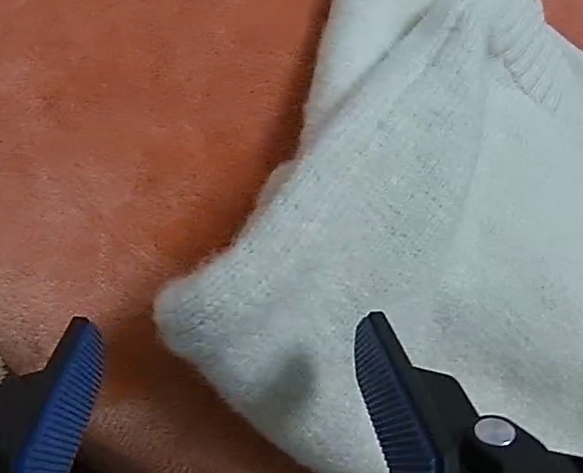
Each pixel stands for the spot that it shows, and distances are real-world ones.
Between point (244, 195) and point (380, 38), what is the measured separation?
0.248 ft

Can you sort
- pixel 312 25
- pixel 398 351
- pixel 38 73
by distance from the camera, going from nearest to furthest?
pixel 398 351 → pixel 38 73 → pixel 312 25

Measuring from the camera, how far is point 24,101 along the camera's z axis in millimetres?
130

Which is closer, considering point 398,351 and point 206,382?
point 398,351

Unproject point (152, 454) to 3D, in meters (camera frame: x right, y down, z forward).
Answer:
(-0.033, 0.055, 0.128)

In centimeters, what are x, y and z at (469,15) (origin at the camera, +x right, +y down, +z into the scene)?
(6.9, -8.1, 19.2)

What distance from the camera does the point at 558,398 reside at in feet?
0.536

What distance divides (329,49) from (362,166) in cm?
4.8

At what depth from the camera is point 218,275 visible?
0.408 feet

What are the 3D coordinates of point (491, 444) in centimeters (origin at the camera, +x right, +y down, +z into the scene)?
(3.0, 3.1, 7.5)

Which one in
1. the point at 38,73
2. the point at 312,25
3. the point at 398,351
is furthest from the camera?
the point at 312,25

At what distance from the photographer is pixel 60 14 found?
14.1cm

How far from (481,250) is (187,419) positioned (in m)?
0.097

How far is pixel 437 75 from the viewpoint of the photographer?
17.4cm

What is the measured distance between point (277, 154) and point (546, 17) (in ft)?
0.756

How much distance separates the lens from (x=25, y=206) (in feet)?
0.409

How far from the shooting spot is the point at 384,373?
101mm

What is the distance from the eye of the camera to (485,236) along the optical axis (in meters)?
0.165

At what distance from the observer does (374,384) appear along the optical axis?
0.348ft

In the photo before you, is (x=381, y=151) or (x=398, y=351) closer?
(x=398, y=351)

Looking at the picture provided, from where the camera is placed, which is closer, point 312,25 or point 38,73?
point 38,73

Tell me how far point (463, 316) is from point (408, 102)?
66 mm

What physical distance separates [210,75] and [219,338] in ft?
0.261
